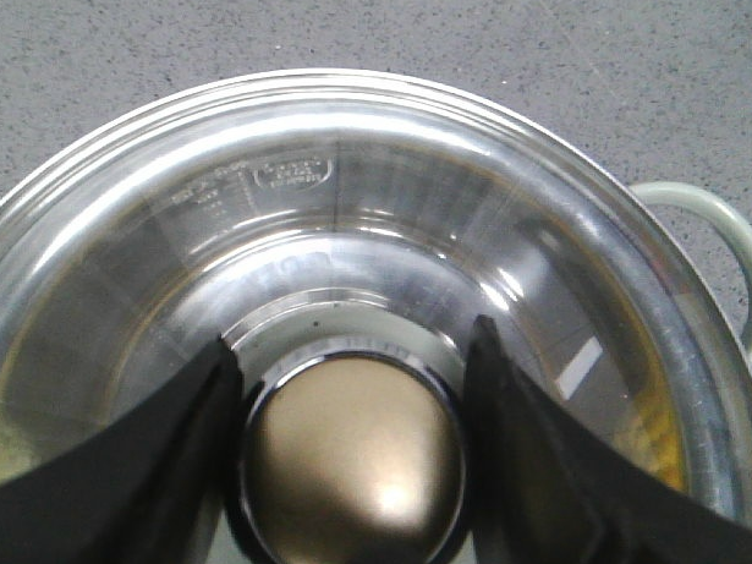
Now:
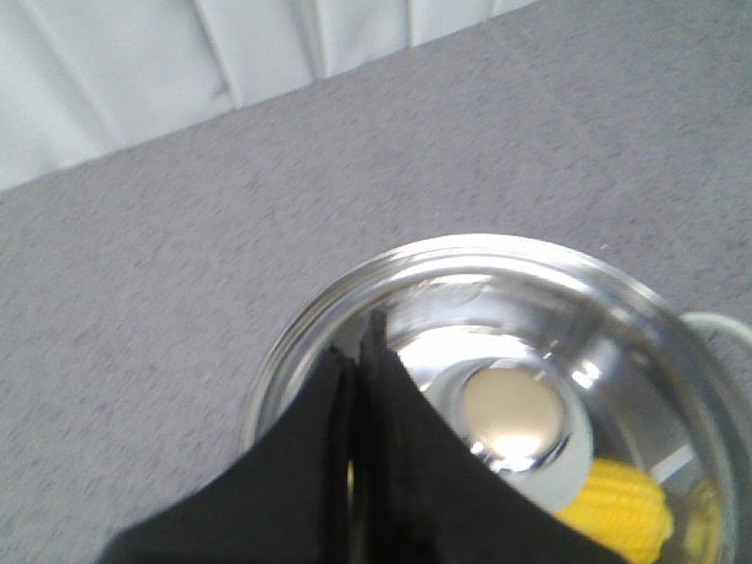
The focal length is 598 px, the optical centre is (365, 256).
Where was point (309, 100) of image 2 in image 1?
out of view
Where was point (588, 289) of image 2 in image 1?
[495, 159]
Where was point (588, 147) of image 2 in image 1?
out of view
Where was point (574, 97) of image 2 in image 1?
out of view
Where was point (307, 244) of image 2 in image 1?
[88, 95]
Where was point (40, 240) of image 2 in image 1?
out of view
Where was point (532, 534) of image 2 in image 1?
on the gripper
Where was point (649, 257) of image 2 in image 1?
[561, 93]
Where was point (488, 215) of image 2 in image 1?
[352, 43]
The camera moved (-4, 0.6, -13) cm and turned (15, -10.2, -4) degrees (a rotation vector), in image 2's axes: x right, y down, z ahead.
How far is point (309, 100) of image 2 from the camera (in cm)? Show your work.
Match in image 1: out of view, so can't triangulate
Depth ~ 59.8 cm
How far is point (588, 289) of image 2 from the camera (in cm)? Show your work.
Match in image 1: (495, 159)
Lens distortion: small
Without the rotation = (495, 159) rotated by (-15, 10.2, 4) degrees = (613, 330)
Shift in y = 330 - 289 = 41 px
Pixels from centre = 330 - 256 = 74 px
Depth = (focal length * move down - pixels from centre * move ahead) / shift = (598 * 0.6 - 74 * (-13)) / 41 = (358.8 - (-962)) / 41 = 1320.8 / 41 = 32.2 cm
